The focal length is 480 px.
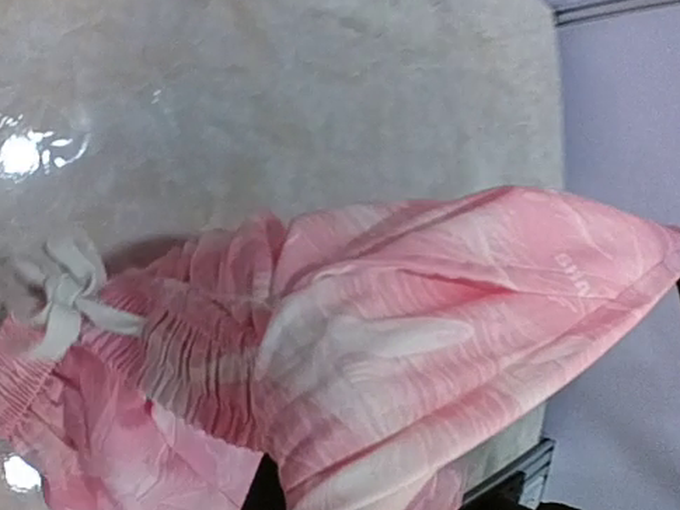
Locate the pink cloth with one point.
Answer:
(415, 318)

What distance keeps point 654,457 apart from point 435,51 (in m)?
0.68

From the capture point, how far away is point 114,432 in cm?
20.4

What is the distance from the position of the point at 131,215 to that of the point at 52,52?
11.4cm

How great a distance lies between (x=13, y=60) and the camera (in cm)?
21.5

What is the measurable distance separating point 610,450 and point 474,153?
54.4 centimetres

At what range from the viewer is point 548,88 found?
0.63 metres

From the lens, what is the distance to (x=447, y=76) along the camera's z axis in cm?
46.9

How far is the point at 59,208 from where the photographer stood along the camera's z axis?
0.24 m

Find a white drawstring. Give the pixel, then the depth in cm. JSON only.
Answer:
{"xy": [65, 290], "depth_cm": 19.8}

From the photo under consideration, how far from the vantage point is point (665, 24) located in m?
0.57

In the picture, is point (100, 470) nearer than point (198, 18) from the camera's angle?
Yes

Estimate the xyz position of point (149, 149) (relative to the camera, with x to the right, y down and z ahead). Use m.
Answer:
(-0.120, -0.066, 0.278)

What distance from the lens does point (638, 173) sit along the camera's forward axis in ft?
2.08

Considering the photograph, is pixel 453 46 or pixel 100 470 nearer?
pixel 100 470

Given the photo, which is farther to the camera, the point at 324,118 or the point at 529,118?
the point at 529,118

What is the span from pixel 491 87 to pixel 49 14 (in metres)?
0.47

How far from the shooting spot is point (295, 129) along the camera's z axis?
0.35 m

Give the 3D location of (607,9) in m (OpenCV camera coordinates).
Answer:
(0.452, -0.393, 0.631)
